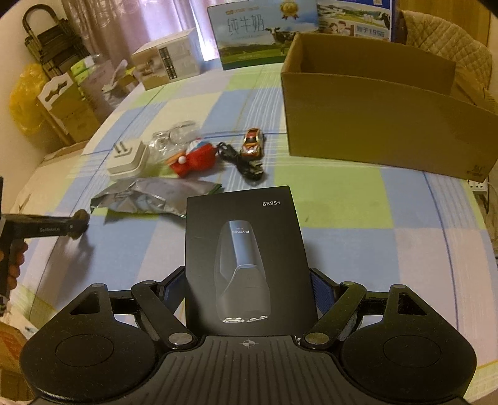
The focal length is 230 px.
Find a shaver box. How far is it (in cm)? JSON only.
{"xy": [249, 283], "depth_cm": 11.2}
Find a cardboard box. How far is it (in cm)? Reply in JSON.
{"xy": [171, 58], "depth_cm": 51.2}
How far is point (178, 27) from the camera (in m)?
1.119
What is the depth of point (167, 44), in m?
0.473
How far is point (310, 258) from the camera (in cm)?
22.8
